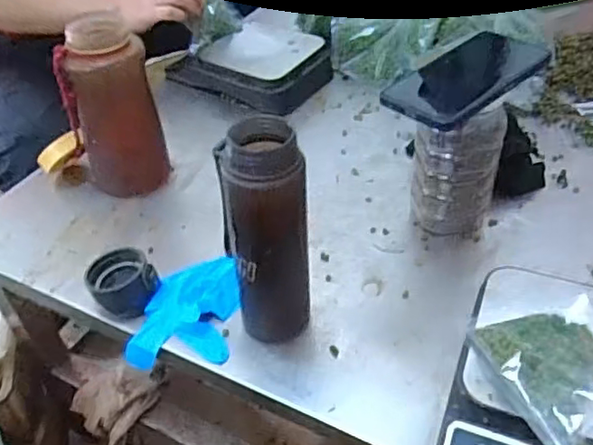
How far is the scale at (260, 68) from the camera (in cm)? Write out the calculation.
Opposite edges: (168, 78), (333, 73)
Physical size ~ 24.5 cm
Apparent size = sqrt((333 - 168)**2 + (78 - 73)**2) = 165 px
Focal length ~ 600 px
Distance = focal length * physical size / apparent size = 600 * 24.5 / 165 = 89.1 cm
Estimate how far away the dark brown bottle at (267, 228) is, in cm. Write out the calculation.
Opposite edges: (254, 114), (281, 341)
Physical size ~ 18.7 cm
Apparent size = sqrt((281 - 254)**2 + (341 - 114)**2) = 229 px
Distance = focal length * physical size / apparent size = 600 * 18.7 / 229 = 49.0 cm
